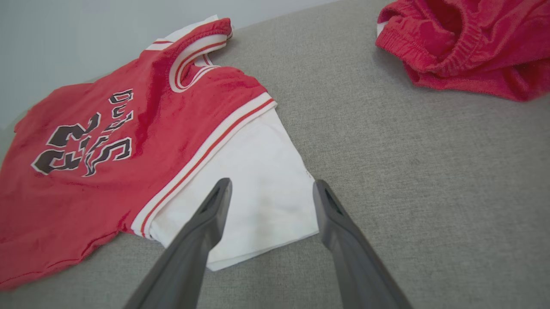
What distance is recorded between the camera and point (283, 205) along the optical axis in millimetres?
159

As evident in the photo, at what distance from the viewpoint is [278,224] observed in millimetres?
154

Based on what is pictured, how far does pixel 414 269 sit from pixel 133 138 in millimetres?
254

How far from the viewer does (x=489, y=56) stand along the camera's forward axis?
0.137 meters

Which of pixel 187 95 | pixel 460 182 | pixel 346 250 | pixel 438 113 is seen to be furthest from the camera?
pixel 187 95

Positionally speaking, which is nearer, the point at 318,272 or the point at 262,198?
the point at 318,272

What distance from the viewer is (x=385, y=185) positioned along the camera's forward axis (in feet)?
0.475

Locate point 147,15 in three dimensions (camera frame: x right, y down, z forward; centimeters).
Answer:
(-33.3, -36.8, 54.5)

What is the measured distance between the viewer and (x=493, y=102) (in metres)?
0.151

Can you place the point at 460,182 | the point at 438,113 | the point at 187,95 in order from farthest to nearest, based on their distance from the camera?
the point at 187,95 → the point at 438,113 → the point at 460,182

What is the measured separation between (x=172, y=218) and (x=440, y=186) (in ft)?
0.629

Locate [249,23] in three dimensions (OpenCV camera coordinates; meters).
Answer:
(-0.065, -0.356, 0.571)

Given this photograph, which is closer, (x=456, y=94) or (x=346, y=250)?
(x=346, y=250)

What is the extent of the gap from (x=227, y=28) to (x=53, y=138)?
0.261m

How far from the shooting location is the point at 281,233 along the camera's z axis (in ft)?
0.495

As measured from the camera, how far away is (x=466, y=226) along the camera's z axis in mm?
120

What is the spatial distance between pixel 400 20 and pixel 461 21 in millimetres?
43

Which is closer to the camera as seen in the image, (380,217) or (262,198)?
(380,217)

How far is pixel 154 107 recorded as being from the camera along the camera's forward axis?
0.755ft

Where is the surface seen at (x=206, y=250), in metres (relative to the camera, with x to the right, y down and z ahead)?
(-0.025, 0.036, 0.079)

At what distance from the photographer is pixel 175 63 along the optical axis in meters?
0.252

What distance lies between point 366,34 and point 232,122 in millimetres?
175

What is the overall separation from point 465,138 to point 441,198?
1.96 inches
